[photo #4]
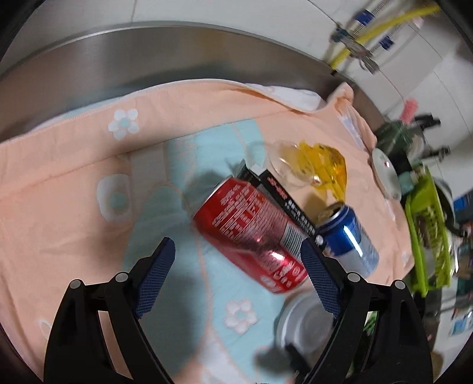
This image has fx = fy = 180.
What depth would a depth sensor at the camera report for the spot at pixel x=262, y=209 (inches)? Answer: 5.5 inches
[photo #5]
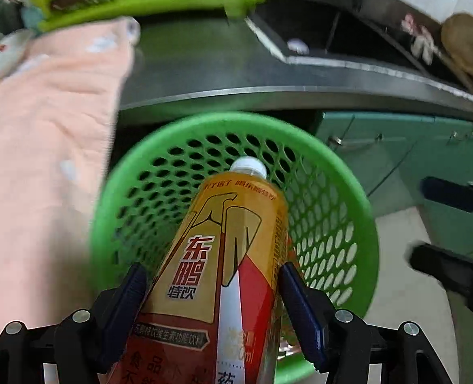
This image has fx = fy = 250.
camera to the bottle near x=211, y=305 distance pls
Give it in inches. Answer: 3.4 inches
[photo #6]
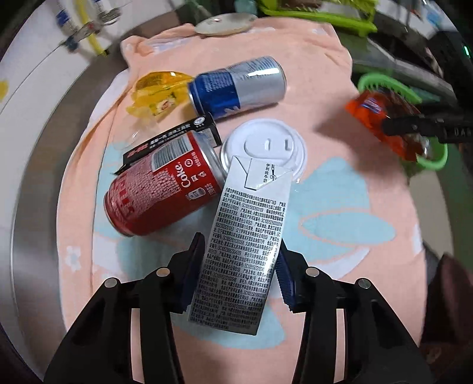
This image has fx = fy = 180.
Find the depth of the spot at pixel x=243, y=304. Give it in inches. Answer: 3.3 inches
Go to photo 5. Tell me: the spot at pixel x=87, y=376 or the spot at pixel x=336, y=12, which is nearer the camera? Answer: the spot at pixel x=87, y=376
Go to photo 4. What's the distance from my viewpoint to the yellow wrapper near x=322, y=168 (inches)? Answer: 8.7 inches
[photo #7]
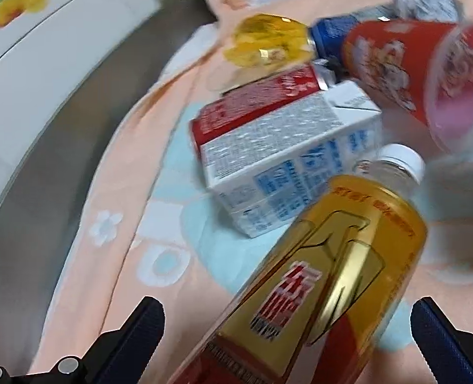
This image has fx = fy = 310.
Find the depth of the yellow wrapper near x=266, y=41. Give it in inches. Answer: 12.3 inches
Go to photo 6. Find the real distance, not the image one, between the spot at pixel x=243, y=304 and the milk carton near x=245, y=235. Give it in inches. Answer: 1.5 inches
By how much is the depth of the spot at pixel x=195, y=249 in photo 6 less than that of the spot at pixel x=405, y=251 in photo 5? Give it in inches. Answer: 34.4 inches
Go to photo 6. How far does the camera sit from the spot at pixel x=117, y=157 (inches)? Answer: 9.3 inches
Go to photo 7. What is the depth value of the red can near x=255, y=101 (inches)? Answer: 8.4 inches
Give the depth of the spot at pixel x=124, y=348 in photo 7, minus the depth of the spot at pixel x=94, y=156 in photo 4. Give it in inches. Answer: -2.7 inches
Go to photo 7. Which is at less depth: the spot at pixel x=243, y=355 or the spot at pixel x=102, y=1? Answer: the spot at pixel x=243, y=355
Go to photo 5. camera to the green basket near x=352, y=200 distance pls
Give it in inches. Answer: 9.5 inches
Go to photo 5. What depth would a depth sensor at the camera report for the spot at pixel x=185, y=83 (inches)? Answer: 10.0 inches
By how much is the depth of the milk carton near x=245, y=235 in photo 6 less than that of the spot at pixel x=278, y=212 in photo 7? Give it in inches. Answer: 4.1 inches
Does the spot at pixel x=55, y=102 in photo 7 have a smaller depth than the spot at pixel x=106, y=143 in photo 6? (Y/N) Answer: N
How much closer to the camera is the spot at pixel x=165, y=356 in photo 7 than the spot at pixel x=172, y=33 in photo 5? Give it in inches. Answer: 5.3 inches
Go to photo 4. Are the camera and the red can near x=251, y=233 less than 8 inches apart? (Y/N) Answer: Y
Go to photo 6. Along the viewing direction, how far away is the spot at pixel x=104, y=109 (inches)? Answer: 10.0 inches
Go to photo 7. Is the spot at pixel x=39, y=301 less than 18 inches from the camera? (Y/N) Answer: Y
